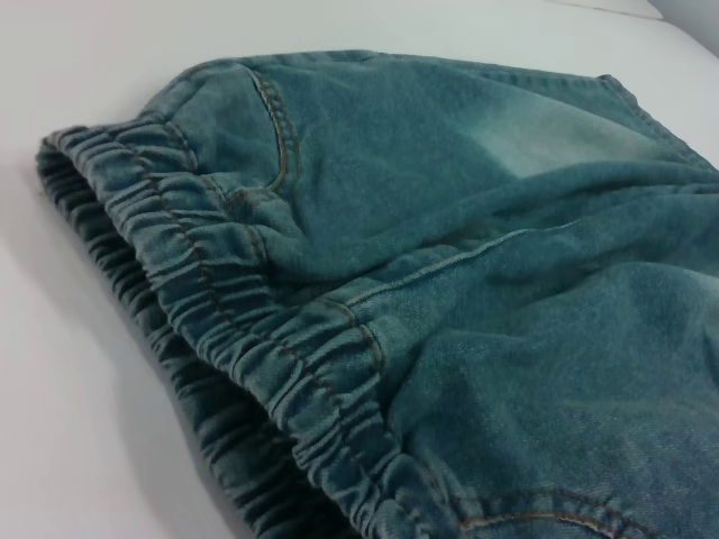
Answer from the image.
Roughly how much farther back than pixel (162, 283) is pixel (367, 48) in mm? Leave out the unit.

231

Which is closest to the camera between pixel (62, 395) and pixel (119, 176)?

pixel (62, 395)

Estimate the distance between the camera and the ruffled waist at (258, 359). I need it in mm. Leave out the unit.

200

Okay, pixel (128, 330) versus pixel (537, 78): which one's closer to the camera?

pixel (128, 330)

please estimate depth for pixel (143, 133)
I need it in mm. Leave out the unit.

244

